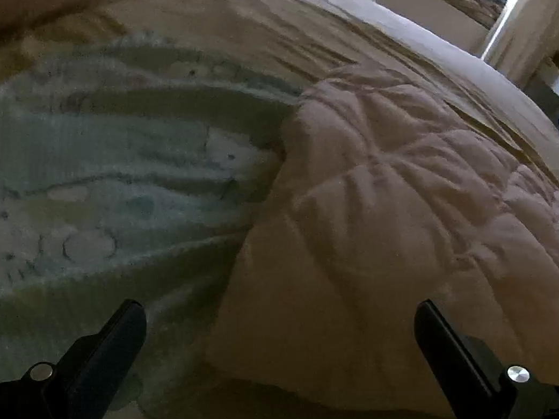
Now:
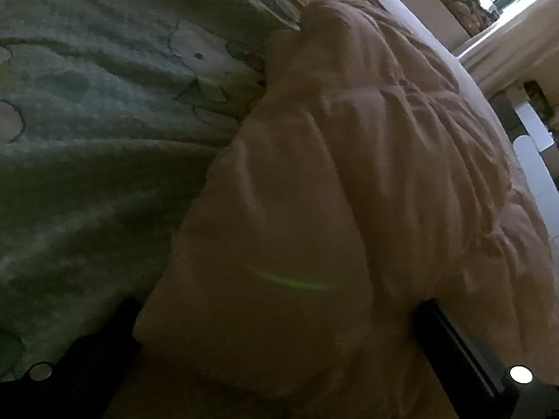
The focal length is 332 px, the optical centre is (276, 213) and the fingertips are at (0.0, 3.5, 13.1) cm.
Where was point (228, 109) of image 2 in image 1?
[260, 197]
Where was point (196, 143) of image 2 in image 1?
[240, 232]
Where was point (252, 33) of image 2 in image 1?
[268, 124]
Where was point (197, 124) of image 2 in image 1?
[239, 215]
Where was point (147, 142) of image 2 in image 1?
[205, 240]
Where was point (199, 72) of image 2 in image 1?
[234, 171]
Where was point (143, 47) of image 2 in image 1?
[186, 161]
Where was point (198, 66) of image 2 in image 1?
[232, 166]
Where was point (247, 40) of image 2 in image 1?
[266, 131]
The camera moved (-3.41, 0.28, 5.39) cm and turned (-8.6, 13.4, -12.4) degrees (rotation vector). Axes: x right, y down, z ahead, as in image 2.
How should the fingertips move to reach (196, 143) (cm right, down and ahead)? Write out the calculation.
Same point in image 1: (240, 232)
Lens distortion: too large to triangulate
Depth by eye ≈ 15.4 cm
Right of the camera ≈ -3.9 cm
Down from the camera ≈ -3.4 cm
From the fingertips = (right, down, depth) − fingertips = (-3.9, -3.4, 15.4) − (0.0, 3.5, 13.1) = (-3.9, -6.9, 2.3) cm
Is that point where the fingertips would close? no
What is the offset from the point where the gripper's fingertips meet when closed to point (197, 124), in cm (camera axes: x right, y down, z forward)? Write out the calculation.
Same point in image 1: (239, 215)
Lens distortion: too large to triangulate
Depth by eye ≈ 16.5 cm
Right of the camera ≈ -4.1 cm
Down from the camera ≈ -4.7 cm
From the fingertips = (right, down, depth) − fingertips = (-4.1, -4.7, 16.5) − (0.0, 3.5, 13.1) = (-4.1, -8.2, 3.4) cm
Is that point where the fingertips would close? no
